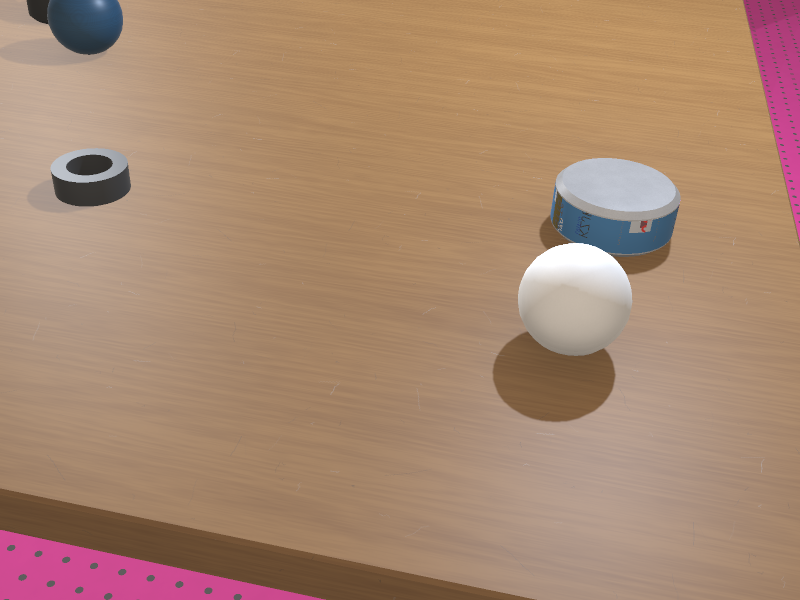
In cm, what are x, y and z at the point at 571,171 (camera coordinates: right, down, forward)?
(12.0, -9.0, 66.8)

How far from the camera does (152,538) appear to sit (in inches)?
17.52

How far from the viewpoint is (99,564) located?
1.515 metres

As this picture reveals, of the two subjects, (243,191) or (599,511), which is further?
(243,191)

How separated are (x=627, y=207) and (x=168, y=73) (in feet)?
1.498

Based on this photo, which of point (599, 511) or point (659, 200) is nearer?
point (599, 511)

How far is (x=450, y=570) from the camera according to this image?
1.391ft

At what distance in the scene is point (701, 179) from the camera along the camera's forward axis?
74.3cm

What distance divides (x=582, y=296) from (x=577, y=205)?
13.8 centimetres

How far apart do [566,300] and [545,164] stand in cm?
26.2

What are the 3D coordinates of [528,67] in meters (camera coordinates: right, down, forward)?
(0.123, -0.223, 0.919)

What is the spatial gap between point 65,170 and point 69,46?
10.04 inches

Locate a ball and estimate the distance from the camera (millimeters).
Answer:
(575,299), 513 millimeters

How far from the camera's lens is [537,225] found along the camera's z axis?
67.4 centimetres

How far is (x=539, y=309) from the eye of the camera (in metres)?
0.523

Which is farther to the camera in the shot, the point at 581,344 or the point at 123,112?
the point at 123,112

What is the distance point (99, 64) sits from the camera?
88.0 centimetres

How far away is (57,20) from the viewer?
2.813 feet
